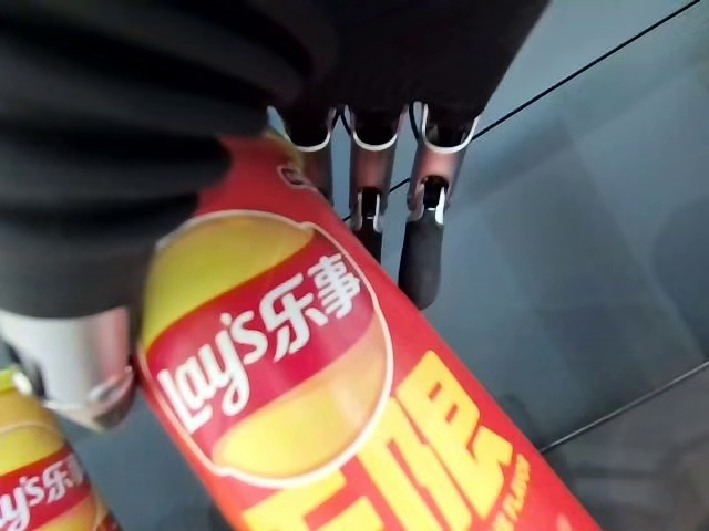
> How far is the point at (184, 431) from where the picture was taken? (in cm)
7.1
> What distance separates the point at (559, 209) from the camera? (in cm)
26.0
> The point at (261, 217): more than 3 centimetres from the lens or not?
yes
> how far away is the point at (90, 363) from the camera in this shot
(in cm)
6.5
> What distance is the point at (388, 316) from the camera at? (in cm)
7.8
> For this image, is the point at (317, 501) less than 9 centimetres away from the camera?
yes
